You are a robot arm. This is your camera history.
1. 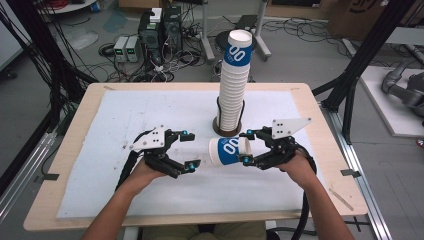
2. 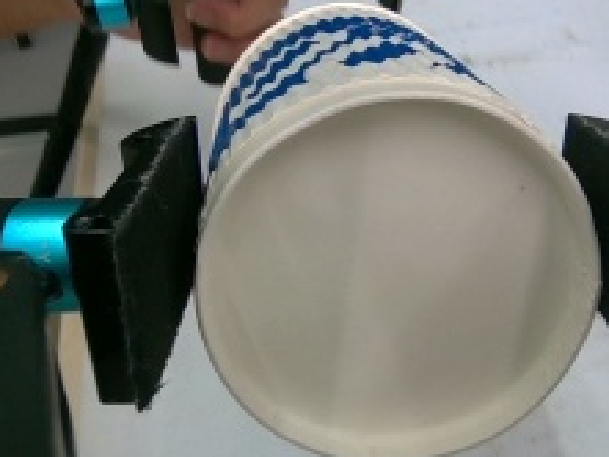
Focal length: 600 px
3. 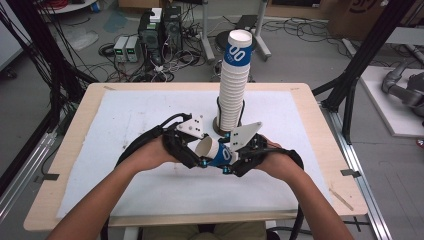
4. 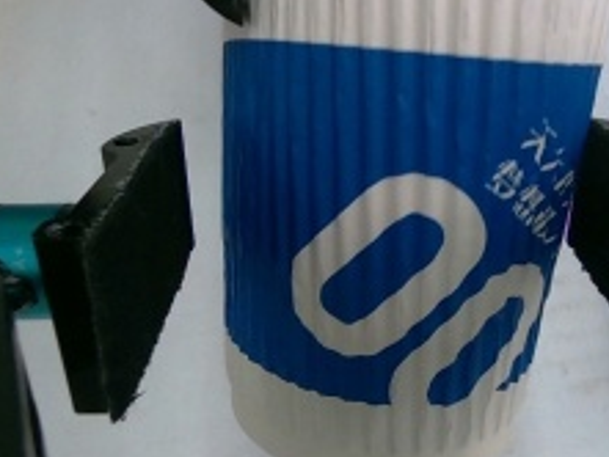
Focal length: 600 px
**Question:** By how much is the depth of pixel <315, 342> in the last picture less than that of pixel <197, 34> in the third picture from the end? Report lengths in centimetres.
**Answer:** 19.4 cm

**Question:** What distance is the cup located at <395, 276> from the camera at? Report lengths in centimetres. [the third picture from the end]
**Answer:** About 8.6 cm

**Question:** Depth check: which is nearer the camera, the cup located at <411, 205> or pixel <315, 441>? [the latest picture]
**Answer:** The cup located at <411, 205>

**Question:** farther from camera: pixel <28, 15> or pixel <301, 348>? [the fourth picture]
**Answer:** Pixel <28, 15>

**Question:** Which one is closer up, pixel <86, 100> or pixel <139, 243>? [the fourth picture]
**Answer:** Pixel <139, 243>

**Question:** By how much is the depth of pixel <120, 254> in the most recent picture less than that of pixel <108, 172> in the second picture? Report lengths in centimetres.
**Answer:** 30.9 cm

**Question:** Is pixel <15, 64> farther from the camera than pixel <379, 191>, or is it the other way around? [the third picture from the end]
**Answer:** Pixel <15, 64>

